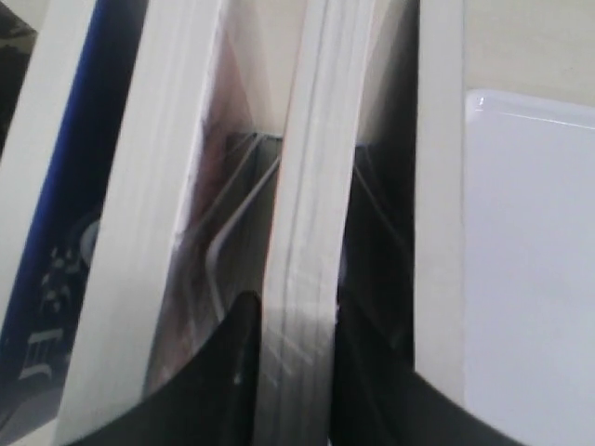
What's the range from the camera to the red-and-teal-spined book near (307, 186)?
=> about 3.9 inches
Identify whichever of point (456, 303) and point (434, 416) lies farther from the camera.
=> point (456, 303)
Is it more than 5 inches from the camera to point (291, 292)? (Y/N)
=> N
